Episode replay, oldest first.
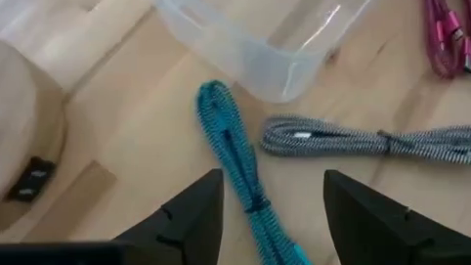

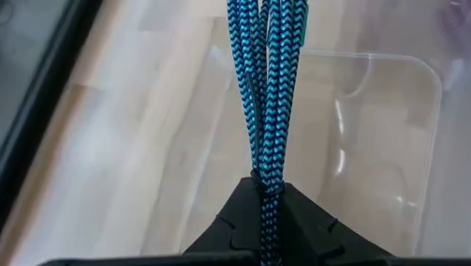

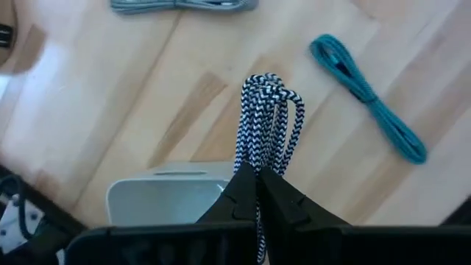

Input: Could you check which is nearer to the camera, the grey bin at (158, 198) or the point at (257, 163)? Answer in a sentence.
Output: Of the grey bin at (158, 198) and the point at (257, 163), nearest the camera position is the point.
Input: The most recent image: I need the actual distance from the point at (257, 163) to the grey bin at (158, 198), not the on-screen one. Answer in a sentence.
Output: The distance separating the point at (257, 163) and the grey bin at (158, 198) is roughly 0.236 m.
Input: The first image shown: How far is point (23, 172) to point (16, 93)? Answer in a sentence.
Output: The vector from point (23, 172) to point (16, 93) has a length of 0.050 m.
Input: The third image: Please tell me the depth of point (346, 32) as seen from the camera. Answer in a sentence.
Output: Looking through the camera, point (346, 32) is about 0.250 m away.
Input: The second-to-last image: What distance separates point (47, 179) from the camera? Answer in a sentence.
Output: The depth at point (47, 179) is 0.243 m.
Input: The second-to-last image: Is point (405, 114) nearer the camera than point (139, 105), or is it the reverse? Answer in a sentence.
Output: Comparing point (405, 114) with point (139, 105), the nearer to the camera is point (405, 114).
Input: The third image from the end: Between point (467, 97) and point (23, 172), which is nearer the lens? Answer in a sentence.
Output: Of point (23, 172) and point (467, 97), the one in front from the camera's view is point (23, 172).
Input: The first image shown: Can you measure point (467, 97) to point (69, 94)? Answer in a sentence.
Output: The distance of point (467, 97) from point (69, 94) is about 0.290 m.
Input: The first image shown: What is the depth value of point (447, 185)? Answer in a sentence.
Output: The depth at point (447, 185) is 0.205 m.
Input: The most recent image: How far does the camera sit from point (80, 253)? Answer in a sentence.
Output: In camera coordinates, point (80, 253) has a depth of 0.036 m.
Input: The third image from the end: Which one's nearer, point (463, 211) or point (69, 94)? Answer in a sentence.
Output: Of point (463, 211) and point (69, 94), the one in front from the camera's view is point (463, 211).
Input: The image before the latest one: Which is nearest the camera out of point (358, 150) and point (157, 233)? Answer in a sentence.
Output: Between point (358, 150) and point (157, 233), the one more in the foreground is point (358, 150).
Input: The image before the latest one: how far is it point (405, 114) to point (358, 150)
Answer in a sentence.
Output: The direct distance between point (405, 114) and point (358, 150) works out to 0.029 m.
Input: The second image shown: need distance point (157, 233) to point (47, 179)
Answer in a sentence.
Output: The segment joining point (157, 233) and point (47, 179) has a length of 0.119 m.
